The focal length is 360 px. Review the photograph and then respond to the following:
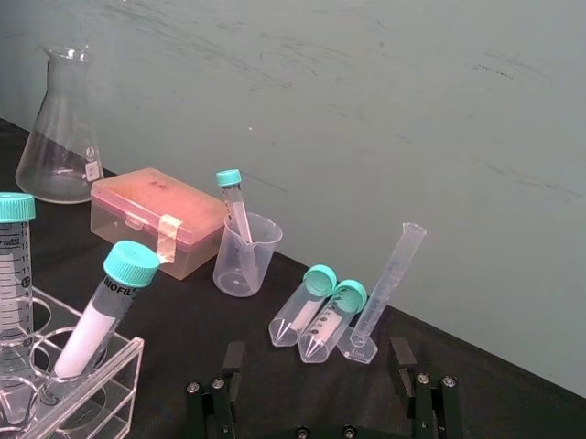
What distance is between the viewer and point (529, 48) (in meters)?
0.526

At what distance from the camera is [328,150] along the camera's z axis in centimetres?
67.2

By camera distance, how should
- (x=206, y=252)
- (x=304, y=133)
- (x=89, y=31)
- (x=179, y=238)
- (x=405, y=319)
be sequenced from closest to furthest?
(x=179, y=238), (x=206, y=252), (x=405, y=319), (x=304, y=133), (x=89, y=31)

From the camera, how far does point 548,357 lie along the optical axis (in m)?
0.660

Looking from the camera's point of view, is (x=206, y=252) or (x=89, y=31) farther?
(x=89, y=31)

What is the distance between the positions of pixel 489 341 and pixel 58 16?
110.8 centimetres

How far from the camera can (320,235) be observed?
0.734m

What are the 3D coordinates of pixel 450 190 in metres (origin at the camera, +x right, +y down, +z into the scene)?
(0.267, -0.060, 0.625)

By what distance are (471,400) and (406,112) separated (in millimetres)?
449

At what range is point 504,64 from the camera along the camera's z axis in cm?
54.2

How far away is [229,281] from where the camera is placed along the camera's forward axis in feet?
1.145

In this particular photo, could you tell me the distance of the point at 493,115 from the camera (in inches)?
22.39

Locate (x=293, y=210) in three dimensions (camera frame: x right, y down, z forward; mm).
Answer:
(-6, -30, 736)

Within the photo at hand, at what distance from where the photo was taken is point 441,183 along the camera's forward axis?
24.62 inches

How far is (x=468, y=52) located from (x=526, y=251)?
0.345 metres

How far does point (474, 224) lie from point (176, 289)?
1.704 feet

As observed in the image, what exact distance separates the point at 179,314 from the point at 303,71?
49.4 cm

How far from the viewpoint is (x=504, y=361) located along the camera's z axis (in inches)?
15.75

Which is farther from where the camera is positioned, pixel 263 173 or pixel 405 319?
pixel 263 173

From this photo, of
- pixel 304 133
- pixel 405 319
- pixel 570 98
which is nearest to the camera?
pixel 405 319

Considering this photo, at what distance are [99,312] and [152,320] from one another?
5.32 inches

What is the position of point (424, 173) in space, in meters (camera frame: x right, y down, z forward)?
(0.224, -0.091, 0.630)

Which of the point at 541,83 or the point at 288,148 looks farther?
the point at 288,148
